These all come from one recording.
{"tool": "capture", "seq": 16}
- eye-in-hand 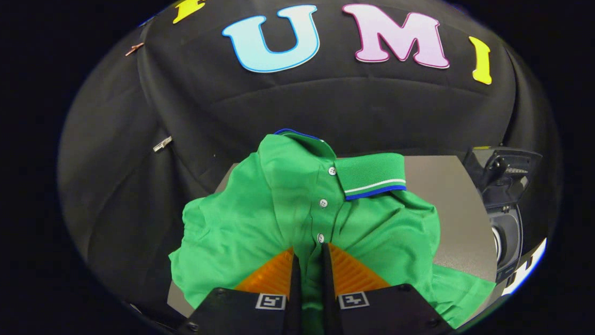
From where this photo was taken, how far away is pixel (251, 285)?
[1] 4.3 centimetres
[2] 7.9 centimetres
2
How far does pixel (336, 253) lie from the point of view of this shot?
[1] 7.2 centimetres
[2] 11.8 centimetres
2
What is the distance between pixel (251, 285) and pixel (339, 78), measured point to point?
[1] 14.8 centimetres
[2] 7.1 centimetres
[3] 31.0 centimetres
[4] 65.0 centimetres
4
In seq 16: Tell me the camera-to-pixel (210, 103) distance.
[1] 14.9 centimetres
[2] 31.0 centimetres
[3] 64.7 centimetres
3
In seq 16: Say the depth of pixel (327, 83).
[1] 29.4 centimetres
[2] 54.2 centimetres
2
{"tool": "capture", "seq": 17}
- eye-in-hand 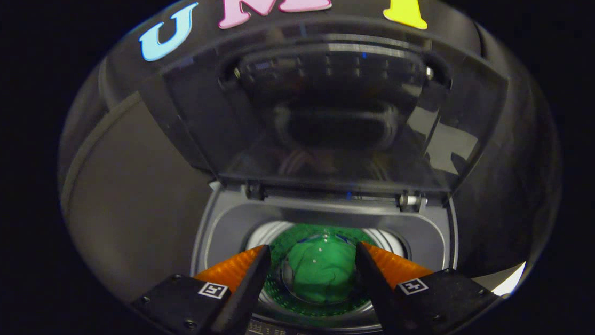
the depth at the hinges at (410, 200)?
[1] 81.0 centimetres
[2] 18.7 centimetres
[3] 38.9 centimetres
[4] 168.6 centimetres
2
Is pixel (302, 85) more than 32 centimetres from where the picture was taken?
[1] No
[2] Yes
1
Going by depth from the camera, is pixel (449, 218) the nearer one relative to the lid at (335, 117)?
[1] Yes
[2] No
2
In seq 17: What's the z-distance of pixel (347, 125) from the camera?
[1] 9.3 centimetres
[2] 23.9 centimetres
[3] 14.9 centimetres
3
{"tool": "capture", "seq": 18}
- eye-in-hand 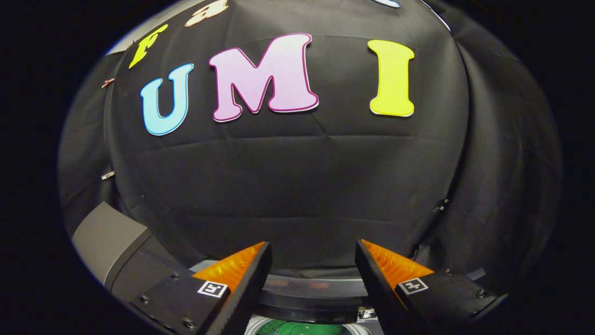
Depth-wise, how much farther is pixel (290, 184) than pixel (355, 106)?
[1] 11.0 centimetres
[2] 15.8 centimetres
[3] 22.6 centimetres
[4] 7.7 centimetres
1
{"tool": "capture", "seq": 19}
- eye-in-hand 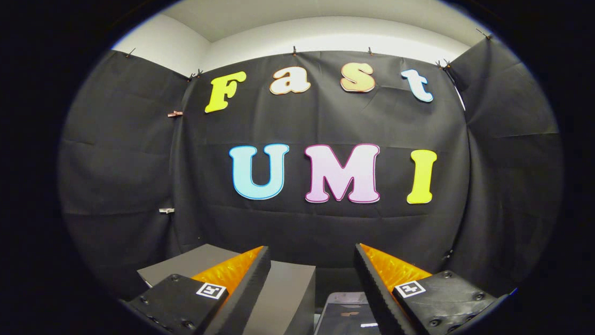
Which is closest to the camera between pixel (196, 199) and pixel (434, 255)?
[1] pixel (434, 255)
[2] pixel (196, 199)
1
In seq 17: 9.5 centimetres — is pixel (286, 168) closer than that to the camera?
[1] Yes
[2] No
2
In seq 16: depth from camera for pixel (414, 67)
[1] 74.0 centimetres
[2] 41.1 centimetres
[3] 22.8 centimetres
2
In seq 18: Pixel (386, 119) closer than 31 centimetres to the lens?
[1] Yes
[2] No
2
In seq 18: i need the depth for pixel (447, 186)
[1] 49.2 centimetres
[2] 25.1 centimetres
1
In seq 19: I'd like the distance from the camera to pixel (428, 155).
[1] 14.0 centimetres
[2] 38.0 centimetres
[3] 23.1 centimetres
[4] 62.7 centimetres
4
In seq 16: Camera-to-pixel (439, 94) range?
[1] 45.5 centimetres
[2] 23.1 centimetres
1
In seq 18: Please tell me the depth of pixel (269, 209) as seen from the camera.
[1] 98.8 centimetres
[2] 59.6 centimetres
2
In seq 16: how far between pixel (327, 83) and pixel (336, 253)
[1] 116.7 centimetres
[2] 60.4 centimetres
2
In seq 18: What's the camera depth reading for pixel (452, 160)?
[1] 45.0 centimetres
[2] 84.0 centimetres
1
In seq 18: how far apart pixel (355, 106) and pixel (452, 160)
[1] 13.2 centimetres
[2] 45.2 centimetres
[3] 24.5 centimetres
2
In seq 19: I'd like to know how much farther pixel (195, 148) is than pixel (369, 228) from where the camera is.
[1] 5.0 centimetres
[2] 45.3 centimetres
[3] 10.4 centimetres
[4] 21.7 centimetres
4
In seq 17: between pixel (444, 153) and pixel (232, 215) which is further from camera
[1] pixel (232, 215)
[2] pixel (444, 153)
1
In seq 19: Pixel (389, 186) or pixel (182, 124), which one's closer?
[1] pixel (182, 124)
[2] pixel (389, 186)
2
